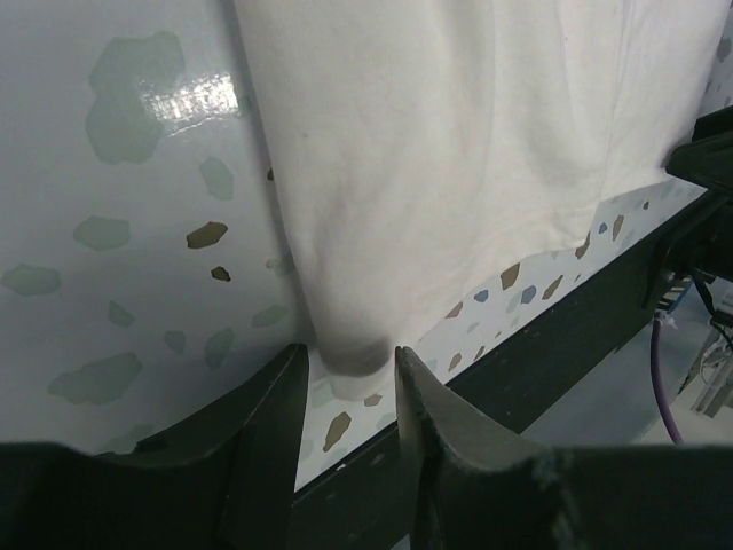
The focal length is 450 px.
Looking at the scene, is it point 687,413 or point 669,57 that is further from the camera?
point 687,413

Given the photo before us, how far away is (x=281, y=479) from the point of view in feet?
0.33

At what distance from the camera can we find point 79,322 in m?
0.10

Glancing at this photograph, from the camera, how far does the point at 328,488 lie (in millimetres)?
202

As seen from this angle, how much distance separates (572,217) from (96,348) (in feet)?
0.60

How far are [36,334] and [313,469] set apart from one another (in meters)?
0.13

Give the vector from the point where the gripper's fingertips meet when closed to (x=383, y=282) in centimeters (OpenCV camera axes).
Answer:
(1.1, -2.3, -0.5)

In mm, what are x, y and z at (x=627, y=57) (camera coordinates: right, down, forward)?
(105, -91, 183)

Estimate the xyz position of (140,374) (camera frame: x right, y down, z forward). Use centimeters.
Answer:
(-6.2, 2.5, 11.7)

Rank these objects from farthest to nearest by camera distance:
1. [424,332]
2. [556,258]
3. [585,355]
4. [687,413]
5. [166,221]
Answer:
1. [687,413]
2. [585,355]
3. [556,258]
4. [424,332]
5. [166,221]

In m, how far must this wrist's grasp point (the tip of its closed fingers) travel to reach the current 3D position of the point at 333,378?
0.02

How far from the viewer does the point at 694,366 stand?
828 millimetres

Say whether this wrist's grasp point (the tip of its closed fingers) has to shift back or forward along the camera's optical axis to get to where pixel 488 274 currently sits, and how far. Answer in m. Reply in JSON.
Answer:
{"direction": "forward", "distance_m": 0.046}

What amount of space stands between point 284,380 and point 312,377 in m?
0.06

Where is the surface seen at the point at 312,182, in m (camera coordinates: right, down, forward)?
(-0.016, -0.025, 0.114)

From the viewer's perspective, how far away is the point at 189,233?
10.8 centimetres

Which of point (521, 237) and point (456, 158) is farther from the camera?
point (521, 237)

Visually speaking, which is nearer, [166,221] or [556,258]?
[166,221]

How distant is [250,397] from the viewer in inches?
3.78

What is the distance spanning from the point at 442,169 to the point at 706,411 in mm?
1428

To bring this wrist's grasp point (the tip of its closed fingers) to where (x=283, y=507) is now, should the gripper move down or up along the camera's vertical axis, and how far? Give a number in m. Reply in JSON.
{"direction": "down", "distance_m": 0.029}

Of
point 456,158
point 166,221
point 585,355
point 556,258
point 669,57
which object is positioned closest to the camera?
point 166,221

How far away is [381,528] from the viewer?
0.26 meters

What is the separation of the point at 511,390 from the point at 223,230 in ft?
0.76

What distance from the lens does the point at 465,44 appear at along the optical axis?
120 mm

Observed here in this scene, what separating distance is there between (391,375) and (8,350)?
12.1 centimetres

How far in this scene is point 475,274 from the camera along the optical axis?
0.610 feet
